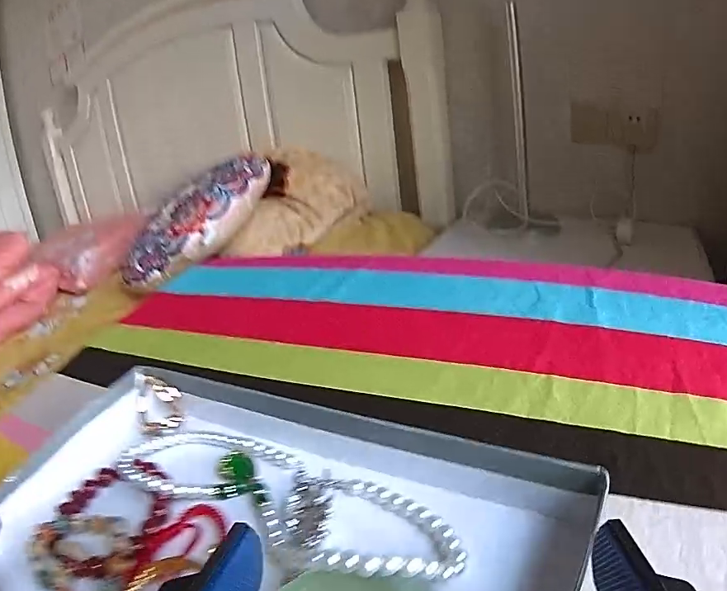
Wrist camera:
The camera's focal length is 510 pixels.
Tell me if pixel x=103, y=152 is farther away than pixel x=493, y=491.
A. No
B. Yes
B.

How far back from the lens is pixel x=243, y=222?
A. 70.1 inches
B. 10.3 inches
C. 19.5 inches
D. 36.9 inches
D.

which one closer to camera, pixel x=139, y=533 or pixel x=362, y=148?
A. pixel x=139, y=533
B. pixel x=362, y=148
A.

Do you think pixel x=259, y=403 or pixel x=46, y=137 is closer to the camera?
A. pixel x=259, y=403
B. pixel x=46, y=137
A.

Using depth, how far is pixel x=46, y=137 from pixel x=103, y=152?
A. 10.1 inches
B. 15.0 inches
B.

